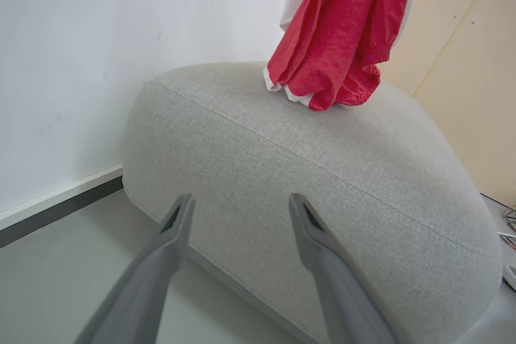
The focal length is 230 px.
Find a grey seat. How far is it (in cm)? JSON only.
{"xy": [312, 158], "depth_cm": 27.2}
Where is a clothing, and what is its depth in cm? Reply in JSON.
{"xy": [336, 52], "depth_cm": 29.0}
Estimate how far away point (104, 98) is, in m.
0.438
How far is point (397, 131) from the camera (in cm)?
34.1
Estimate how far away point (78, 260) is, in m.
0.423
